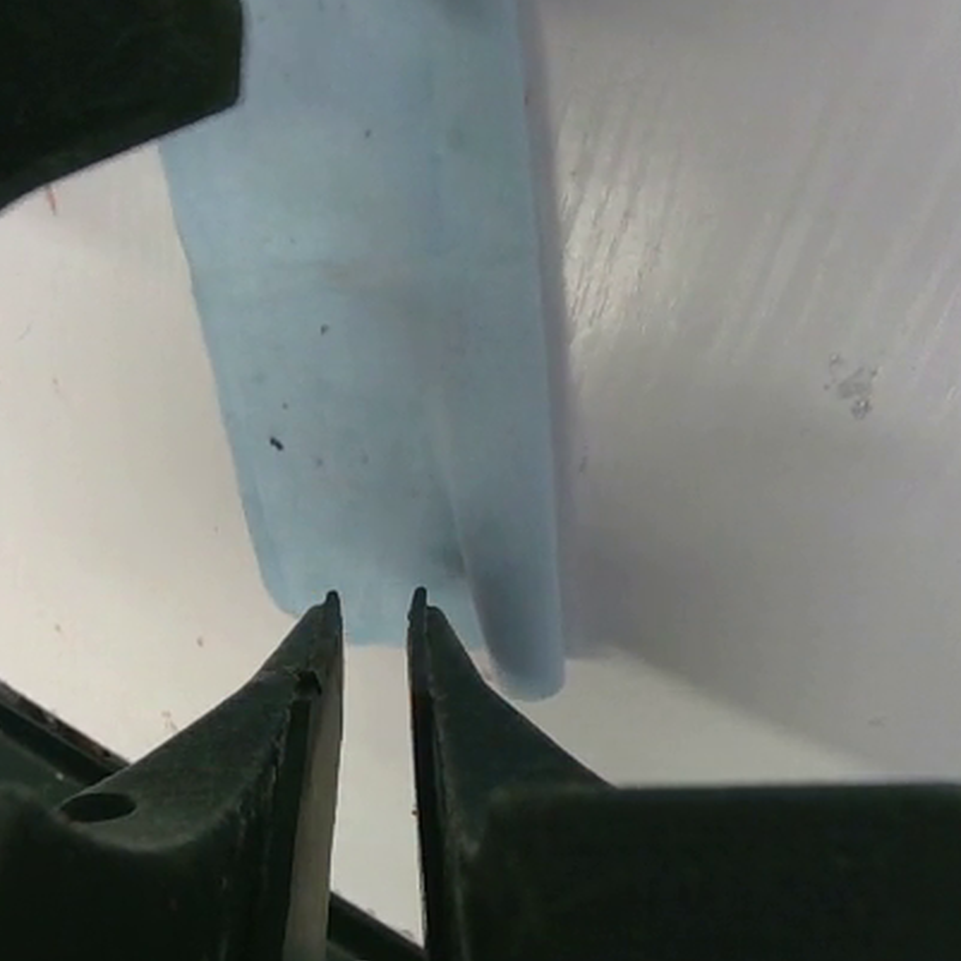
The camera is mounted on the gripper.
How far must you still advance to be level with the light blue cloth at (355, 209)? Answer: 0.05 m.
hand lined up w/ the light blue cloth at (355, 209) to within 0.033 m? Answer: No.
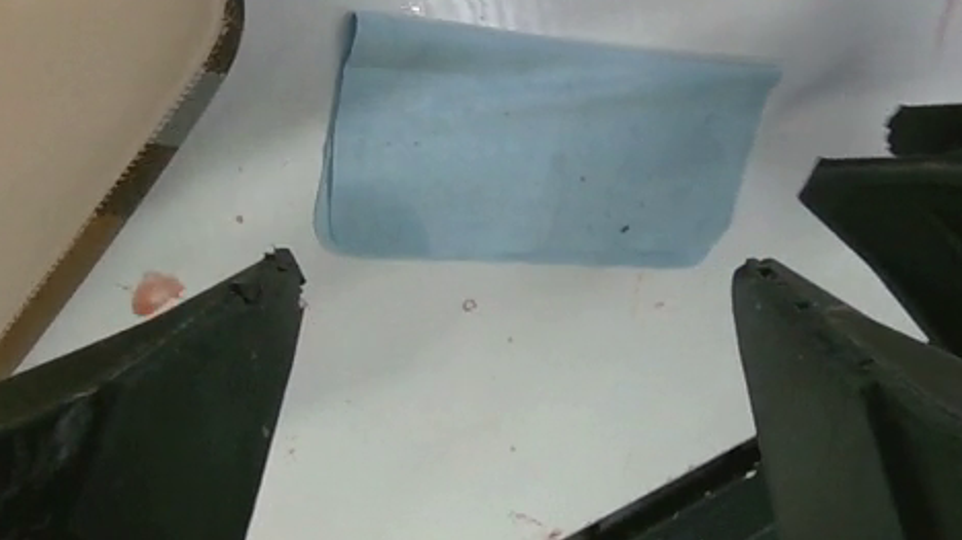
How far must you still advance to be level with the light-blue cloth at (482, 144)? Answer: 0.07 m.
